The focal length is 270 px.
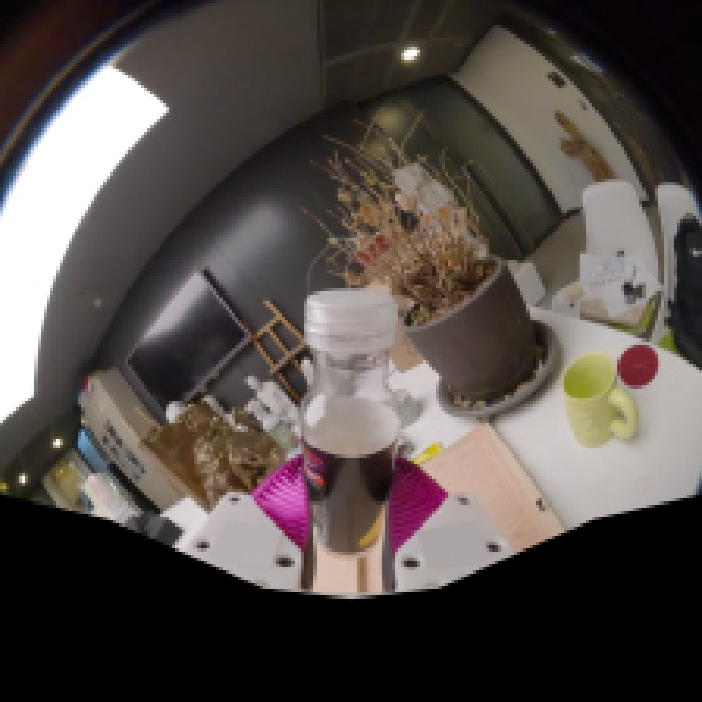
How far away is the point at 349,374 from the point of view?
3.74 inches

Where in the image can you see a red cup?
(640,365)

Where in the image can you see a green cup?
(597, 396)

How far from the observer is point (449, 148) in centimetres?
234.3

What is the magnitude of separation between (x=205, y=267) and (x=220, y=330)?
0.664 meters

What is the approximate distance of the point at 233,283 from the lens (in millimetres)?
2417

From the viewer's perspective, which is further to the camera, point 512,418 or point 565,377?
point 512,418

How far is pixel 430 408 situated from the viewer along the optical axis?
58.0 centimetres

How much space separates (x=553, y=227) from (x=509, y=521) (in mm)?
3893

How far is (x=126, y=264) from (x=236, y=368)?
165.4 cm

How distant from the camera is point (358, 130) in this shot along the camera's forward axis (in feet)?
7.089

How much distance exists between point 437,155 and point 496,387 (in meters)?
3.043

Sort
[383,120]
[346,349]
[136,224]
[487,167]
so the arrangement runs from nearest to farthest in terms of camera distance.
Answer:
1. [346,349]
2. [136,224]
3. [383,120]
4. [487,167]

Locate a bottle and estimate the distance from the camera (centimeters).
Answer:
[352, 424], 9.6 centimeters

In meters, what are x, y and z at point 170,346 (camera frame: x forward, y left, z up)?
(2.397, 1.895, 0.033)

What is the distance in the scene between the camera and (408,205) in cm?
45.5

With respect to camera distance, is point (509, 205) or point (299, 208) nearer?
point (299, 208)

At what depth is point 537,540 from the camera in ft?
0.612

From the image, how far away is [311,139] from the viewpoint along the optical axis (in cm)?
215.6

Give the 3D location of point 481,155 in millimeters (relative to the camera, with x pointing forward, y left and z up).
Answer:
(2366, -1541, 2334)
